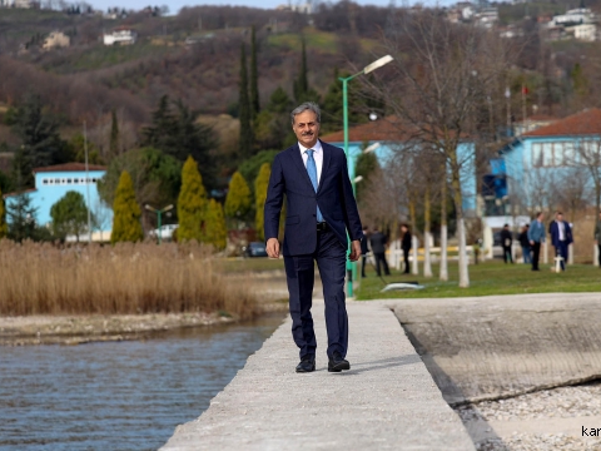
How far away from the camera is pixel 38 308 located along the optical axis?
3335 cm

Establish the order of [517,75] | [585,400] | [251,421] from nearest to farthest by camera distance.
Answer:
[251,421]
[585,400]
[517,75]

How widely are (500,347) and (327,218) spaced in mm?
7182

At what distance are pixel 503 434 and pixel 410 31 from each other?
23817 mm

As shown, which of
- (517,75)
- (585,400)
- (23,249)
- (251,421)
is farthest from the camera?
(517,75)

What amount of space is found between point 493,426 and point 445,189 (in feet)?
77.7

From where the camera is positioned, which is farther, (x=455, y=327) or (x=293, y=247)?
(x=455, y=327)

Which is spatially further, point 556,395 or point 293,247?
point 556,395

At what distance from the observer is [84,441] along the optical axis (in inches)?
630

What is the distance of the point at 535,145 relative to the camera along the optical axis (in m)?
75.3

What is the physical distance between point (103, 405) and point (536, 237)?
67.4 ft

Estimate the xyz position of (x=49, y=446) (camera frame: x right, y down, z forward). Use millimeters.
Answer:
(-3045, 2682, 15778)

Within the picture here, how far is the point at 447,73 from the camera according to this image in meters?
32.3

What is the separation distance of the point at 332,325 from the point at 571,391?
560 cm

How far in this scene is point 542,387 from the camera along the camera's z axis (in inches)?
625

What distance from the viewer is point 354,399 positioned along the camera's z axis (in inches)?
370

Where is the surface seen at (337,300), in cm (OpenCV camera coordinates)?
(31, 63, 1092)

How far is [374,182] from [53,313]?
31712 mm

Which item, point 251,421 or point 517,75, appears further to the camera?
point 517,75

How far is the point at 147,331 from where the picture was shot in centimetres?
3307

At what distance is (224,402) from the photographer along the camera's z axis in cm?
950

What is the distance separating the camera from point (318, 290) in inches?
1683

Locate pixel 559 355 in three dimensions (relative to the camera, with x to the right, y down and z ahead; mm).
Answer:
(3436, 1723, 17128)
